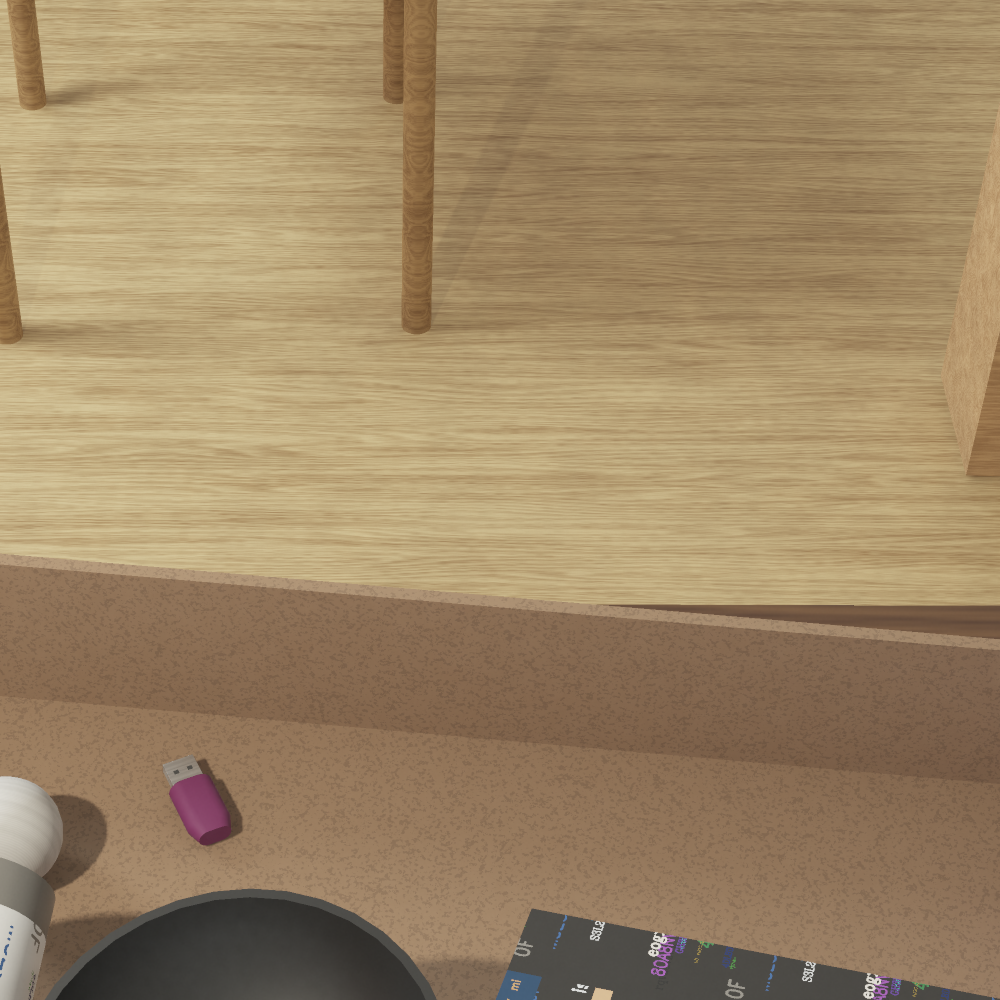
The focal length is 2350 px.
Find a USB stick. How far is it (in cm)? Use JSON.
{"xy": [197, 801], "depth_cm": 84.9}
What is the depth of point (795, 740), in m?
0.874
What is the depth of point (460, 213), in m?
2.348
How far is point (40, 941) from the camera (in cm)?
73.2
